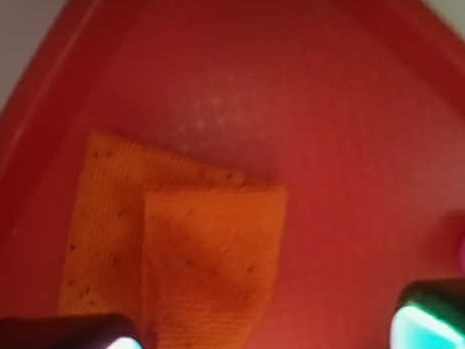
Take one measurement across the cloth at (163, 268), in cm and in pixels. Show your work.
Actual size ≈ 8.0 cm
Edges: (68, 243), (269, 297)
Apparent size = sqrt((269 - 68)^2 + (297 - 243)^2) = 208 px
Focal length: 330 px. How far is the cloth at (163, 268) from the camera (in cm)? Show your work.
Distance = focal length * actual size / apparent size = 330 * 8.0 / 208 = 12.7 cm
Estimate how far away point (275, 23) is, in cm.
11.9
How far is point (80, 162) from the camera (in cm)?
11.7
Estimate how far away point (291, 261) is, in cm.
14.0
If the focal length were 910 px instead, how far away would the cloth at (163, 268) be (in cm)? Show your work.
Distance = focal length * actual size / apparent size = 910 * 8.0 / 208 = 35.0 cm
